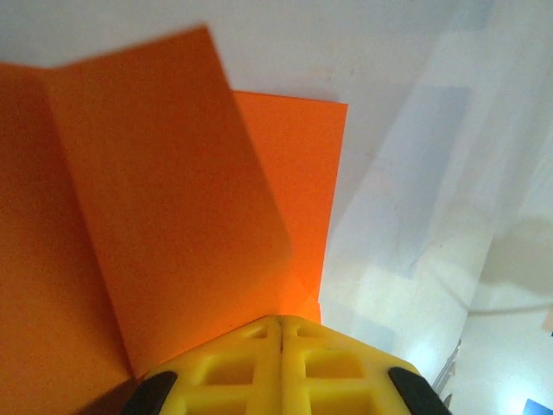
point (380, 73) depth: 10.5 centimetres.
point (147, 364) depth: 7.1 centimetres.
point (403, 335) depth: 23.4 centimetres.
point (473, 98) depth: 20.8 centimetres.
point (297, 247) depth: 9.4 centimetres.
